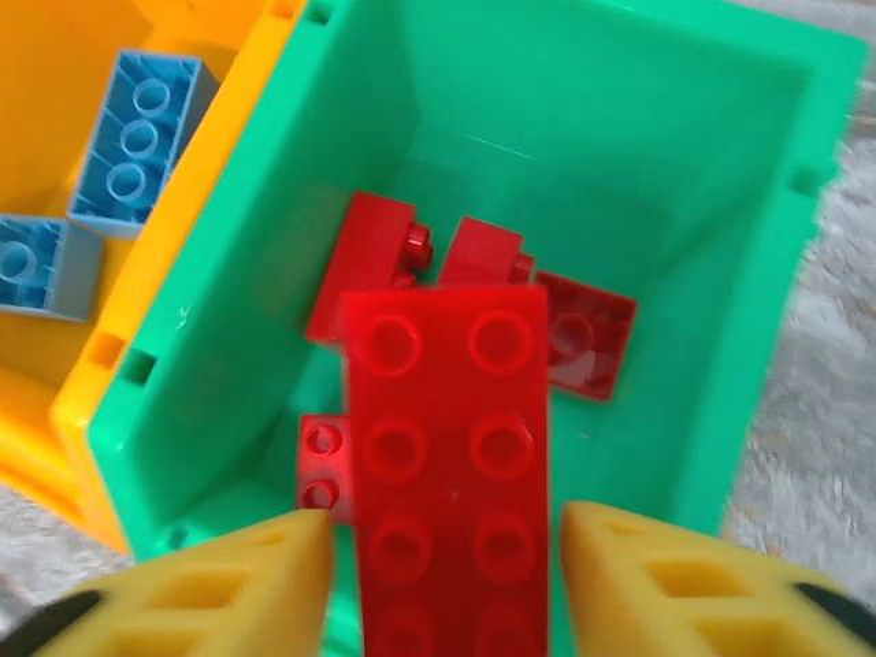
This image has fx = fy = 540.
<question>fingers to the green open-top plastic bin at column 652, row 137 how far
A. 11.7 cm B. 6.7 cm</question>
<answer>A.</answer>
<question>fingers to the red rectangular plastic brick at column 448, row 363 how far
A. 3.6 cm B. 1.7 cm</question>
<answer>A.</answer>
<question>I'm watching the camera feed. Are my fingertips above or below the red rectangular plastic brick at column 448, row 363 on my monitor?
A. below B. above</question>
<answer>A.</answer>
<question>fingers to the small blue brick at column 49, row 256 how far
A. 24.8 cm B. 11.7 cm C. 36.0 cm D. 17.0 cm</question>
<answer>D.</answer>
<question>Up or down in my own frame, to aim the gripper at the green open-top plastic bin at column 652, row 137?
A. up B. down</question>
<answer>A.</answer>
